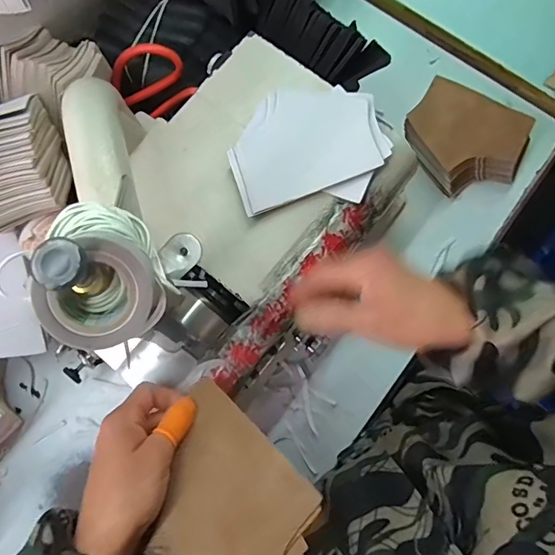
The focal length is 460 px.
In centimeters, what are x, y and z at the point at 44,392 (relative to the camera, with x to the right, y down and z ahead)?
(-27.6, 13.5, 53.1)

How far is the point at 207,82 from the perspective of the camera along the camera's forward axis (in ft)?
1.483

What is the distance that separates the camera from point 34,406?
0.528 m

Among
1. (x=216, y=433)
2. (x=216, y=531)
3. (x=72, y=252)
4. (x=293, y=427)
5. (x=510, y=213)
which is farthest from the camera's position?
(x=510, y=213)

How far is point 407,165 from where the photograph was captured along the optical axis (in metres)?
0.455

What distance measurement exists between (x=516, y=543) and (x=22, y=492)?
49.7 cm

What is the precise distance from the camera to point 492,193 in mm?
593

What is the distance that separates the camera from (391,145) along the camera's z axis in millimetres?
431

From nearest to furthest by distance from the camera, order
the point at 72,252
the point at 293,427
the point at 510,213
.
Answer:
1. the point at 72,252
2. the point at 293,427
3. the point at 510,213

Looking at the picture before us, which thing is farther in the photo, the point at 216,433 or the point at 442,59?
the point at 442,59

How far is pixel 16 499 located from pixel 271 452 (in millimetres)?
350

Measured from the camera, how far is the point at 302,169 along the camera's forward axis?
434 mm

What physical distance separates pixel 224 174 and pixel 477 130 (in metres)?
0.317

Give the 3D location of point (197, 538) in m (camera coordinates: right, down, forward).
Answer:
(-0.055, 0.178, 0.320)

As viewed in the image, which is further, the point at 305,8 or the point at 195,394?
the point at 305,8

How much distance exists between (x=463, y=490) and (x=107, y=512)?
23.2cm

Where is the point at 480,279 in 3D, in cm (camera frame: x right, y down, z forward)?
(13.5, 0.1, 31.9)

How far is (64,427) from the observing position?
0.527m

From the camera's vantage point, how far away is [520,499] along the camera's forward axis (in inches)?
10.94

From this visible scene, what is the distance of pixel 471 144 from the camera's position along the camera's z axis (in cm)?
55.3

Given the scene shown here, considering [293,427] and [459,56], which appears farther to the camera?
[459,56]

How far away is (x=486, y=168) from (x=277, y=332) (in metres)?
0.338

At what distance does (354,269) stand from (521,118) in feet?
1.163
